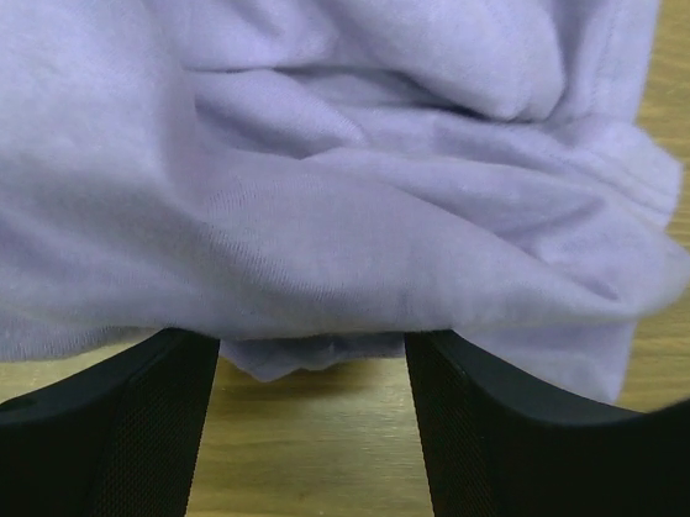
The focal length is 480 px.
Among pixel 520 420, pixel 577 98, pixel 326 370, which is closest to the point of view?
pixel 520 420

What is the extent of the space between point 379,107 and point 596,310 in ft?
0.26

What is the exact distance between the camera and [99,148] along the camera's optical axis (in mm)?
85

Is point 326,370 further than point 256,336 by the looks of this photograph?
Yes

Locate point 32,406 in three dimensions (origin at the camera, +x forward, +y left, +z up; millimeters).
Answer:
(73, 49, -23)

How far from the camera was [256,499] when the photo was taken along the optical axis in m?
0.17

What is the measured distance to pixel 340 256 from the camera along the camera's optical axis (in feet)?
0.31

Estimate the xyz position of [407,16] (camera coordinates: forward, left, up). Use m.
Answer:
(0.115, -0.015, 0.058)

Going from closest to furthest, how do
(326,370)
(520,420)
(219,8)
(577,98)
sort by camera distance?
(520,420) → (219,8) → (577,98) → (326,370)

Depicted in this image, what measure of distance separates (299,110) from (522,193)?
62 millimetres

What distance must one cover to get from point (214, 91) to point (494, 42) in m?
0.07

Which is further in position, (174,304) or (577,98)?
(577,98)

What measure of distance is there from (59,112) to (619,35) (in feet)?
0.48

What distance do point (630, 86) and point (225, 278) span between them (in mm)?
130

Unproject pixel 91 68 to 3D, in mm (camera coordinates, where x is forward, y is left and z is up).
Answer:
(86, 46, 35)

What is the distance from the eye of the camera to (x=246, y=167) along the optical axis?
0.10 metres

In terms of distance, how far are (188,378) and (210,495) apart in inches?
2.74

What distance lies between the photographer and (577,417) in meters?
0.07

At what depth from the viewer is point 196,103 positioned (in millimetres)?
126

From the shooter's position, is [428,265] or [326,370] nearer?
[428,265]

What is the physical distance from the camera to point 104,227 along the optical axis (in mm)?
91

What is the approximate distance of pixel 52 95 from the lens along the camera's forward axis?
0.08 m

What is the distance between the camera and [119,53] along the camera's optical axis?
0.290ft
